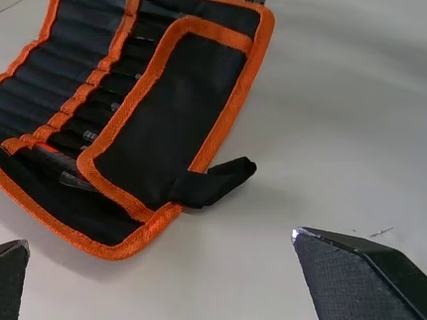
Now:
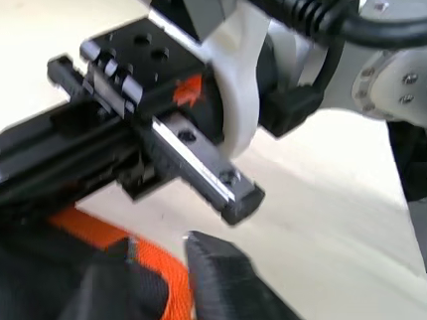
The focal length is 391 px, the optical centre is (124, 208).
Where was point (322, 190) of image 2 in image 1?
[354, 66]
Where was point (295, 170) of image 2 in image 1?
[327, 55]
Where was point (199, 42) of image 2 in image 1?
out of view
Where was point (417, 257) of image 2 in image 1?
out of view
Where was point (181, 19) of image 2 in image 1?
out of view
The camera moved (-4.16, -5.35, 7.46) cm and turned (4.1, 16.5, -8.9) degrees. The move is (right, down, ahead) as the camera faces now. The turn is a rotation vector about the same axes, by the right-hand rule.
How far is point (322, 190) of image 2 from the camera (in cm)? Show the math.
Same point in image 1: (354, 66)
Lens distortion: too large to triangulate
Depth by eye ≈ 28.0 cm
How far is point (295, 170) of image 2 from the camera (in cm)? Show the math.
Same point in image 1: (327, 55)
Lens distortion: small
With the camera's turn undone = (327, 55) rotated by (-4.1, -16.5, 8.9) degrees = (213, 121)
Parallax in x = 213 − 295 = -82 px
Pixels from centre = 213 − 124 = 89 px
Depth = (focal length × move right − pixels from centre × move ahead) / parallax = (391 × (-4.16) − 89 × 7.46) / (-82) = (-1626.56 − 663.94) / (-82) = -2290.5 / (-82) = 27.9 cm
